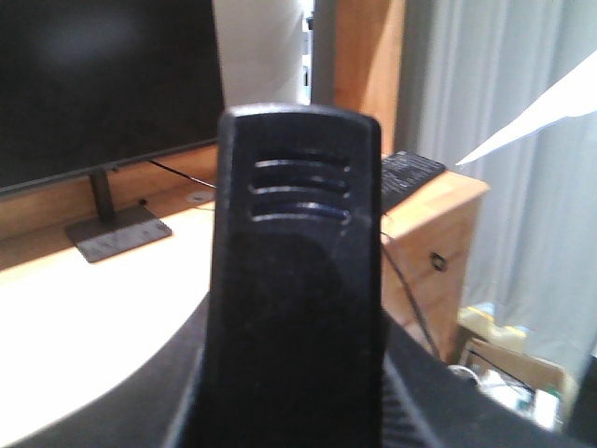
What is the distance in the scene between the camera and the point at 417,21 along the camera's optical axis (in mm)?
1639

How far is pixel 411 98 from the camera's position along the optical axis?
175.7cm

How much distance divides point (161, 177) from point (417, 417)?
115.3cm

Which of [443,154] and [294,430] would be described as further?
[443,154]

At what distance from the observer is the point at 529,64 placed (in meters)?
1.377

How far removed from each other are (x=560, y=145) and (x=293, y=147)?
1508 millimetres

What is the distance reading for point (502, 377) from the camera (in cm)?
138.6

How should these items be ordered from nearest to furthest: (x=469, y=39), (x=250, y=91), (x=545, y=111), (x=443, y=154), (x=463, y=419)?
1. (x=463, y=419)
2. (x=545, y=111)
3. (x=469, y=39)
4. (x=443, y=154)
5. (x=250, y=91)

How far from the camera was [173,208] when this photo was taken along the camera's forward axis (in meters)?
1.076

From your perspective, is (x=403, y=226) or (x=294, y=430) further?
(x=403, y=226)

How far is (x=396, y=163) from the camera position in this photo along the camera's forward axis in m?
1.240

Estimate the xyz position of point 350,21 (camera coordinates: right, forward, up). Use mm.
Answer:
(183, 1342, 531)

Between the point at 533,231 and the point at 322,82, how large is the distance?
1014mm

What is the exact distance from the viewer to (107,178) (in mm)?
983

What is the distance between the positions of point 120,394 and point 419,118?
70.75 inches

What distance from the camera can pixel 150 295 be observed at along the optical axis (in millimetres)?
772

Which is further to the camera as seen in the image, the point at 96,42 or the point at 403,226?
the point at 403,226

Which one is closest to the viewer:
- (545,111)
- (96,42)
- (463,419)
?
(463,419)

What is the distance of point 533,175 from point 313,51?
3.250 feet

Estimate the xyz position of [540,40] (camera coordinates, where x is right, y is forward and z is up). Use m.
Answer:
(0.731, 1.333, 0.470)

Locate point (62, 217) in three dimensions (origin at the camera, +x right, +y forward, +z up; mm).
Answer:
(-502, 1029, -31)

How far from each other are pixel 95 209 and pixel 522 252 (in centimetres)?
136.2

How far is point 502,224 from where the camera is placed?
159.9cm
